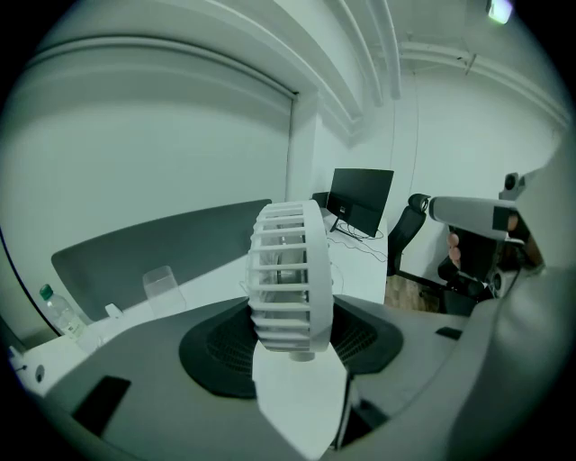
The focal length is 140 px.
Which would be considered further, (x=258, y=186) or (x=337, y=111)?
(x=337, y=111)

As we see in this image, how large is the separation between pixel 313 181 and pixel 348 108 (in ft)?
3.61

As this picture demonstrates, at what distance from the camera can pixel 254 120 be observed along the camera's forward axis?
65.8cm

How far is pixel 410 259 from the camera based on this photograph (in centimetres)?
144.0

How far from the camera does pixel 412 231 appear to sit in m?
0.91

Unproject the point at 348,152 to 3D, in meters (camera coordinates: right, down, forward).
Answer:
(0.746, -0.977, 1.508)

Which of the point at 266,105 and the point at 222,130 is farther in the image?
the point at 266,105

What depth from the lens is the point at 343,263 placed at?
24.22 inches

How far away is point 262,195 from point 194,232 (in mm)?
587

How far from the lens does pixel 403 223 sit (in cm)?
111.6

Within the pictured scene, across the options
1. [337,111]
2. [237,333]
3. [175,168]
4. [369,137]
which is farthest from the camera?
[369,137]

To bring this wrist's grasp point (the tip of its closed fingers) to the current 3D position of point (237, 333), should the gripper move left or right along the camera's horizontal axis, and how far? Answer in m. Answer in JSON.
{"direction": "left", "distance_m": 0.036}

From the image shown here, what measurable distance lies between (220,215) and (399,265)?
1.48 metres

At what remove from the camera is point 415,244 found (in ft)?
4.51

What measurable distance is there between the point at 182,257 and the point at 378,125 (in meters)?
2.17

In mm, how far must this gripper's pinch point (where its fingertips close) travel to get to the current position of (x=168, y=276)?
397

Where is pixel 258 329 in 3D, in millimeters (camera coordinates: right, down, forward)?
(-19, 61, 71)

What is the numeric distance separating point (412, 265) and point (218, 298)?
7.146 feet

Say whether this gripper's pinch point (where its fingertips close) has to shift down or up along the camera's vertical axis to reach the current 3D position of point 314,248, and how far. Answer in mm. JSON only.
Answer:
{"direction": "up", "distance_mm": 43}

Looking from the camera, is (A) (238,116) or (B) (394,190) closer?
(A) (238,116)

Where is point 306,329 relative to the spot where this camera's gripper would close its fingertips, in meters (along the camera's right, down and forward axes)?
(0.001, 0.002, -0.045)

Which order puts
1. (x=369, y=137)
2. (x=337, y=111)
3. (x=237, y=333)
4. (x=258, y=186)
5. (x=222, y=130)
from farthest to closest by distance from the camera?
(x=369, y=137), (x=337, y=111), (x=258, y=186), (x=222, y=130), (x=237, y=333)

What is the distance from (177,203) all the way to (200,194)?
0.11 m

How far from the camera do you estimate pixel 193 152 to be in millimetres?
488

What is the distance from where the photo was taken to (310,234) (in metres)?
0.07

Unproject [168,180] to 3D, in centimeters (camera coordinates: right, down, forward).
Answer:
(-50.9, -20.8, 44.3)

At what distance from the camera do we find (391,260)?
111.1cm
